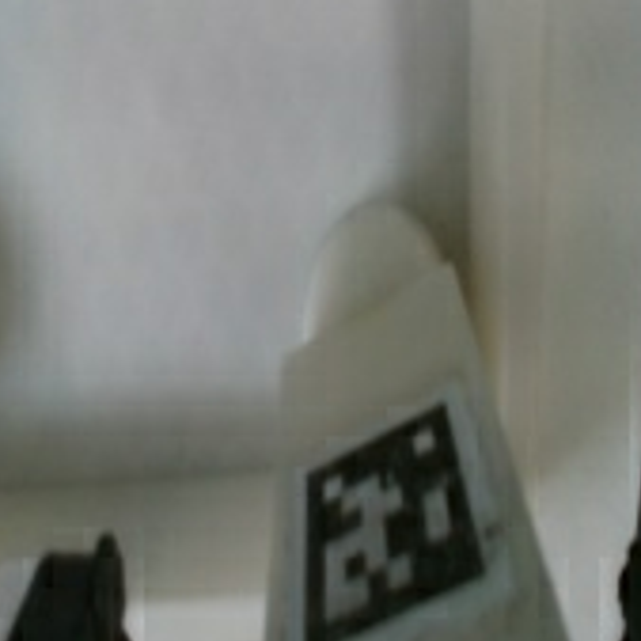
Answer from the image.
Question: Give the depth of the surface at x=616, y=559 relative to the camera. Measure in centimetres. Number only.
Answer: 11.5

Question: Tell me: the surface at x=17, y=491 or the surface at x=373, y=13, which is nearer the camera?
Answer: surface at x=373, y=13

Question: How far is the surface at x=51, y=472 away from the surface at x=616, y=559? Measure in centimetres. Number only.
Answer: 12.2

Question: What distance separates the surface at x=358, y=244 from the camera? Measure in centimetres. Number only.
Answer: 12.4

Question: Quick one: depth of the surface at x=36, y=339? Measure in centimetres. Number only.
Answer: 13.3

